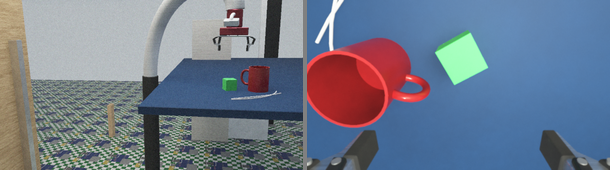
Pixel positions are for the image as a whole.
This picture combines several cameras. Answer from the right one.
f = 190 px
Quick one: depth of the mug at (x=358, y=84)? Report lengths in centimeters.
About 26.4 centimeters.

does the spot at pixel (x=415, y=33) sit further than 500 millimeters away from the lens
Nope.

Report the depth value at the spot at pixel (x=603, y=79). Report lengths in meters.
About 0.290 meters from the camera.

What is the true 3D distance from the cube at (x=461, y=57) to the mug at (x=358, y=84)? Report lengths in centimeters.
The distance is about 15.2 centimeters.

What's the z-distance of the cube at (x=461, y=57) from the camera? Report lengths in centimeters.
22.7 centimeters from the camera.

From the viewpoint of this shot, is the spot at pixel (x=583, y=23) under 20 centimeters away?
Nope.

